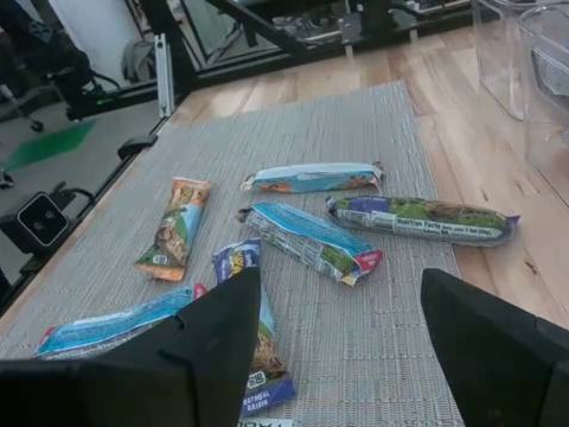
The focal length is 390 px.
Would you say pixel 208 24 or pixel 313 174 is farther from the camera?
pixel 208 24

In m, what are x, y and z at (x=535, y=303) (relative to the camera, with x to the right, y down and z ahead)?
(0.145, 0.052, 0.213)

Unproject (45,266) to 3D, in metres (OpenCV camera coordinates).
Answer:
(-0.232, 0.052, 0.385)

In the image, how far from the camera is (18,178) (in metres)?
2.69

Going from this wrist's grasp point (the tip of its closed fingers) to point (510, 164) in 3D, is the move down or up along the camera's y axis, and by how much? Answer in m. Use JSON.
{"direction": "up", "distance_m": 0.061}

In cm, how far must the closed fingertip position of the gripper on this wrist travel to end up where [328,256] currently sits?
15.8

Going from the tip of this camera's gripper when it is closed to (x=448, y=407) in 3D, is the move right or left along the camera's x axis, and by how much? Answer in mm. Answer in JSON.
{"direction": "right", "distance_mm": 64}

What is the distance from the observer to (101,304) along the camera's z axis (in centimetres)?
31.6

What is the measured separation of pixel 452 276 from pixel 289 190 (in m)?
0.27

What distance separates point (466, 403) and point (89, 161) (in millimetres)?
2867

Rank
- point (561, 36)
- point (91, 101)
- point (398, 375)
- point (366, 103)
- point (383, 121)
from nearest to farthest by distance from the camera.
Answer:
point (398, 375) < point (561, 36) < point (383, 121) < point (366, 103) < point (91, 101)

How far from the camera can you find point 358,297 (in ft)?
0.82

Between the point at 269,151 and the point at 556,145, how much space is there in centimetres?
28.5

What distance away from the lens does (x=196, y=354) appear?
0.202ft

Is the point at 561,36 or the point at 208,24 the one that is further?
the point at 208,24

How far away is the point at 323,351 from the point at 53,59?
0.77 meters

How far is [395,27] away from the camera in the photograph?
642 millimetres

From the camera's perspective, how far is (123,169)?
530 millimetres

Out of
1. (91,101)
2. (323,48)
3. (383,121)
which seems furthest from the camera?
(91,101)

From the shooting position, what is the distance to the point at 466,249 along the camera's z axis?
0.26m

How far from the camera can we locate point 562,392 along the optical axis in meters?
0.05

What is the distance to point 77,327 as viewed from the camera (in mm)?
275

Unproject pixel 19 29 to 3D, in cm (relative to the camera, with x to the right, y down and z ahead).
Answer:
(-45.3, -31.5, 67.9)

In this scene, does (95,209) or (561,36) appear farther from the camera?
(95,209)

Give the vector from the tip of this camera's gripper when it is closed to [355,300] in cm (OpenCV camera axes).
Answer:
(3.0, 3.8, 14.1)

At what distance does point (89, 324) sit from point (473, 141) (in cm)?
35.8
